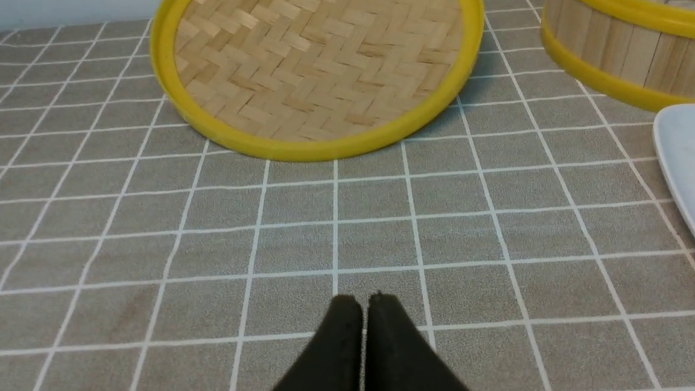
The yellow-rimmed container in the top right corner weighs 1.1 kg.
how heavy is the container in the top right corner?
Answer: It weighs 1.1 kg.
Please determine whether the spot at pixel (672, 302) is closer to the camera than the point near (317, 66). (Y/N)
Answer: Y
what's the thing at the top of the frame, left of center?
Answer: It's a round woven tray or lid with a yellow rim.
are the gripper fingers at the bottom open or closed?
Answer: Almost fully closed
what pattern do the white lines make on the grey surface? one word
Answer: Grid
